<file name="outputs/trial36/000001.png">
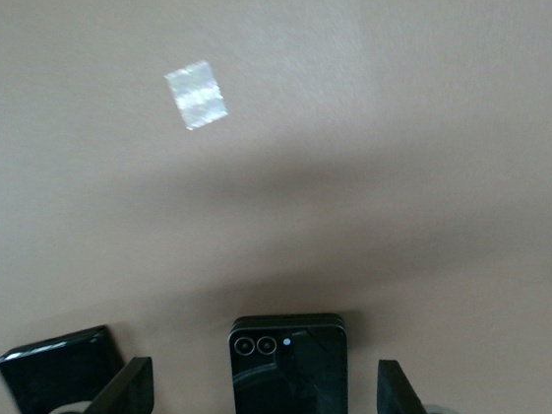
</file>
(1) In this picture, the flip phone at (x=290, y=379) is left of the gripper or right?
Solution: Right
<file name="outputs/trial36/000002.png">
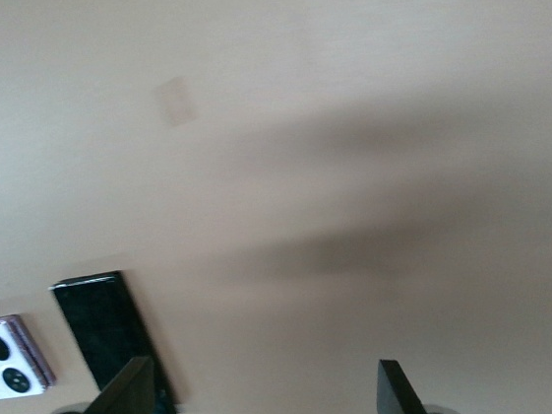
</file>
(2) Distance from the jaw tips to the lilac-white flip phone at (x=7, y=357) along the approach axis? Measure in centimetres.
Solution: 19.8 cm
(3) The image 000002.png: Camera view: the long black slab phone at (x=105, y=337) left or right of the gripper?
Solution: Left
